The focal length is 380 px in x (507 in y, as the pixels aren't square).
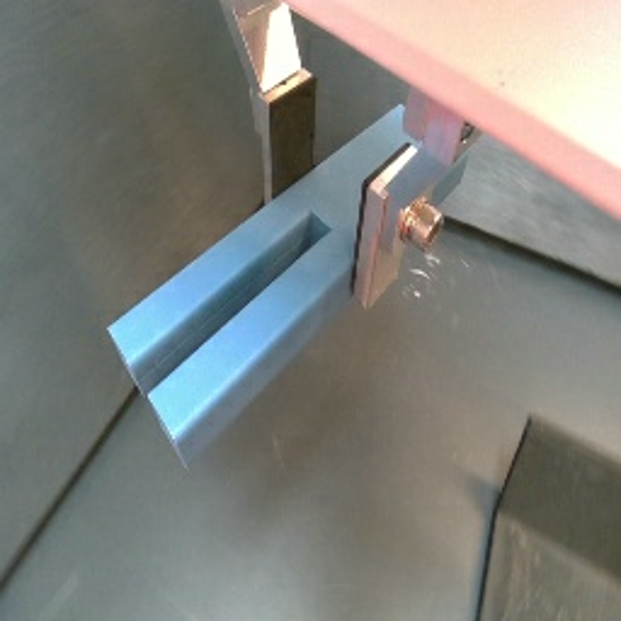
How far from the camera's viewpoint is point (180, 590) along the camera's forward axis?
18.6 cm

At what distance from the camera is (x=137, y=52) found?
9.84 inches

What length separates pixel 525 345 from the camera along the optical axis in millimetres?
245

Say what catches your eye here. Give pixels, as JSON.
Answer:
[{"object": "long groove", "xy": [243, 304]}]

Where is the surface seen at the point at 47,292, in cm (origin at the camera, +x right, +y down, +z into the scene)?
(-14.0, -0.9, 20.6)

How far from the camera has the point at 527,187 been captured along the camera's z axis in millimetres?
267

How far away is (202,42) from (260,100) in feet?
0.640

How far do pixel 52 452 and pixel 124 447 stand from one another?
0.036 metres

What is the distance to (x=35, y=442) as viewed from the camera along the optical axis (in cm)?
19.7

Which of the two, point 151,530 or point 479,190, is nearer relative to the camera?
point 151,530

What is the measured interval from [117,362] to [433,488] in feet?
0.621

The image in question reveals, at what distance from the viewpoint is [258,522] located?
0.656 ft

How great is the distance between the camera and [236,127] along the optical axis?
0.296 meters

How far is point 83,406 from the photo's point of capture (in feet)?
0.700

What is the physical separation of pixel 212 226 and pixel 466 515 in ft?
0.697

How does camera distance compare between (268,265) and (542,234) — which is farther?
(542,234)

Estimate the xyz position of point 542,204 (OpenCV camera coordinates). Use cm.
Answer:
(16.8, -5.7, 26.5)

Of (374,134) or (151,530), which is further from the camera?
(151,530)
